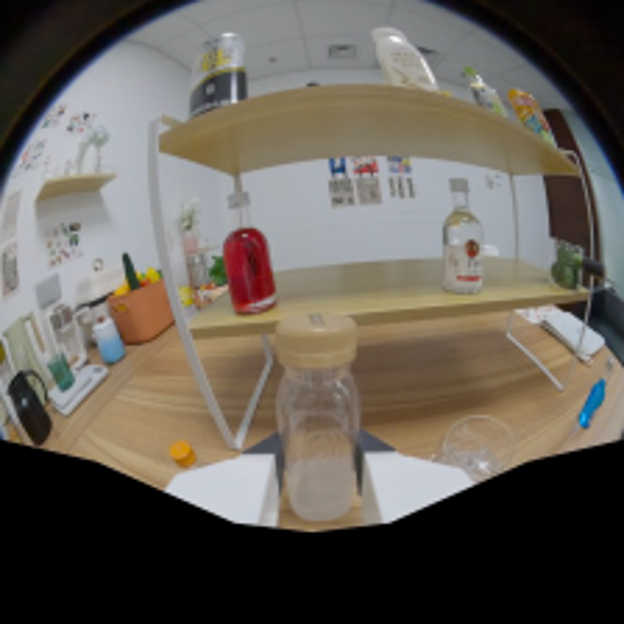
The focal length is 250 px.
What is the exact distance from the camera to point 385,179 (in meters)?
1.693

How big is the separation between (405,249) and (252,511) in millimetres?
2091

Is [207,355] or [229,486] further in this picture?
[207,355]

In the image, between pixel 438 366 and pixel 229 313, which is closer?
pixel 229 313

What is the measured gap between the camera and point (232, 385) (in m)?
0.367

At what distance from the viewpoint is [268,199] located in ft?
5.962

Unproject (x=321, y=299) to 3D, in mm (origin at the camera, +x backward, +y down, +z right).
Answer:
(-207, -12, 8)

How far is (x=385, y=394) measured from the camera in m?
0.308

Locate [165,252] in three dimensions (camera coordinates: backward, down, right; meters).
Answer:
(-0.158, -0.047, -0.112)

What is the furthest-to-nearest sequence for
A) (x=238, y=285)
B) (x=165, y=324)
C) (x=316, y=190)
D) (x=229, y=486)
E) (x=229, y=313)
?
1. (x=316, y=190)
2. (x=165, y=324)
3. (x=229, y=313)
4. (x=238, y=285)
5. (x=229, y=486)

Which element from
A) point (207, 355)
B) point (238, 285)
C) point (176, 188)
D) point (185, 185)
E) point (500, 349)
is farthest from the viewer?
point (185, 185)

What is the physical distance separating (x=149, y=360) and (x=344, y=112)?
58.6 centimetres

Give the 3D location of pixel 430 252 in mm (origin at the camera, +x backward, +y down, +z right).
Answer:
(-1877, -531, 1018)

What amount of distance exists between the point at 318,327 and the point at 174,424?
316mm

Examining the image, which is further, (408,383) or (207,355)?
(207,355)

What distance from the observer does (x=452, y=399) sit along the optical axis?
26.8 cm

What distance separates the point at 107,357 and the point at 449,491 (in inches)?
27.31

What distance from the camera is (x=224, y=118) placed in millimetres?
125

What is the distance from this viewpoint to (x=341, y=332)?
87 mm

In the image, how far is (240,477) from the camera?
0.238 feet

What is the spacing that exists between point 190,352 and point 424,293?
204mm

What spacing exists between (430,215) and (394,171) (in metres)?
0.482

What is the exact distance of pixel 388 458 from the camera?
85 mm
